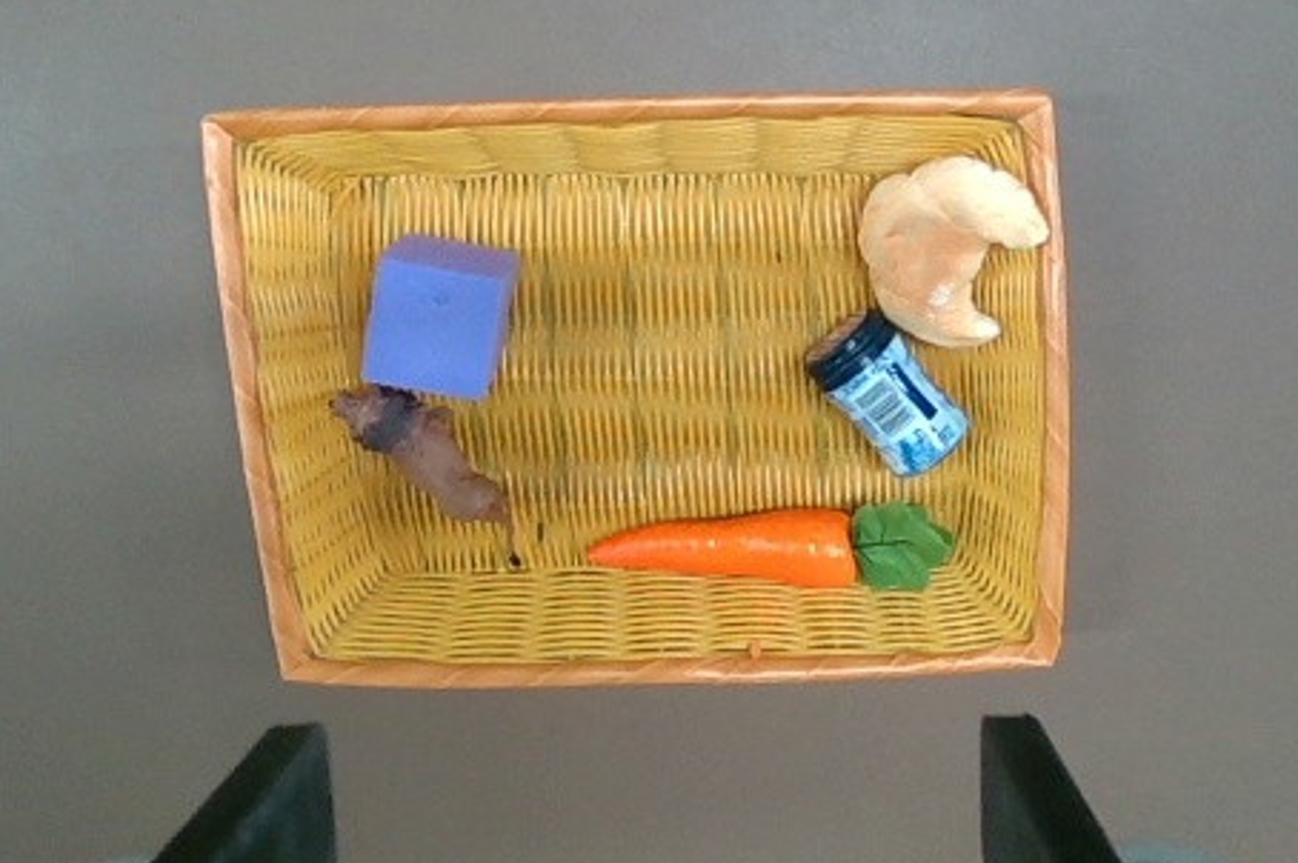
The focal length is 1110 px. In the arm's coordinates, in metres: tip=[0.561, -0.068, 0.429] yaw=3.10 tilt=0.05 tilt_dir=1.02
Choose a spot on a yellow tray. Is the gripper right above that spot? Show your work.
Yellow tray: pixel (641, 115)
Spot straight below the gripper: (725, 316)
Gap right in the image ≈ -0.034 m
Gap up in the image ≈ 0.103 m
Image right, in the arm's axes = (cos(yaw), sin(yaw)) = (cos(3.10), sin(3.10)) = (-0.999, 0.042)
Image up, in the arm's axes = (-sin(yaw), cos(yaw)) = (-0.042, -0.999)
Move = gap right * image right + gap up * image up = -0.034 * (-0.999, 0.042) + 0.103 * (-0.042, -0.999) = (0.030, -0.104) m
Goal = tip + move = (0.561, -0.068) + (0.030, -0.104) = (0.591, -0.172) m
Length of the move = sqrt(0.030^2 + (-0.104)^2) = 0.108 m
Lined up (within 0.02 m)? 0.108 >= 0.02, so no
